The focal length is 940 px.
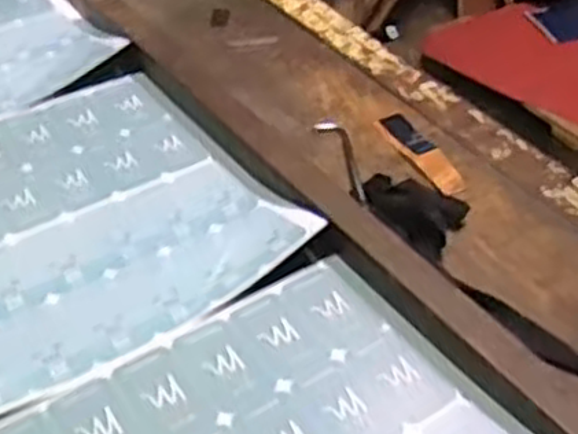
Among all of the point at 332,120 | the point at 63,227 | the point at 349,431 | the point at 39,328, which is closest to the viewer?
the point at 349,431

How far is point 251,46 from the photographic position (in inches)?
46.08

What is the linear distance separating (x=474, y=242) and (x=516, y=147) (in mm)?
161

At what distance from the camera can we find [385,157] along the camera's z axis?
0.997 m

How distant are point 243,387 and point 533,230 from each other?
13.20 inches

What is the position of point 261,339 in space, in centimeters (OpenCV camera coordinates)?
(-2.2, 10.4, 80.3)

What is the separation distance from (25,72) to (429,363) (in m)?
0.623

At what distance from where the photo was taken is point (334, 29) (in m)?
1.215

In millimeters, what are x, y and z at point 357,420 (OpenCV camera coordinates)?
(55, 160, 742)

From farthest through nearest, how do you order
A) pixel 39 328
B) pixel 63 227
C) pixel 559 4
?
pixel 559 4, pixel 63 227, pixel 39 328

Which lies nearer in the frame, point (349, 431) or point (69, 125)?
point (349, 431)

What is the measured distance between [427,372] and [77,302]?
1.022ft

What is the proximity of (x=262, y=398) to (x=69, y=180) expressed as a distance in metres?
0.346

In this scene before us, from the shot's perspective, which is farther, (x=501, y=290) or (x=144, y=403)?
(x=501, y=290)

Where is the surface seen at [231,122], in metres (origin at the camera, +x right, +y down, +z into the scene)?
(-0.060, -0.100, 0.998)

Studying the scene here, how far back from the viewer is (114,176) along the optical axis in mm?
979

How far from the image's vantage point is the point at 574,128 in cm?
220.5

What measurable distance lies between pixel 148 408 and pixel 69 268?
182 millimetres

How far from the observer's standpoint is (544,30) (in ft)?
8.718

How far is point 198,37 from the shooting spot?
1210 mm

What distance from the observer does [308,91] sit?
109.8 centimetres

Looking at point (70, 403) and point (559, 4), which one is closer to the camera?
point (70, 403)

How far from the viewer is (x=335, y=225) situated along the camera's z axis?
2.828 ft
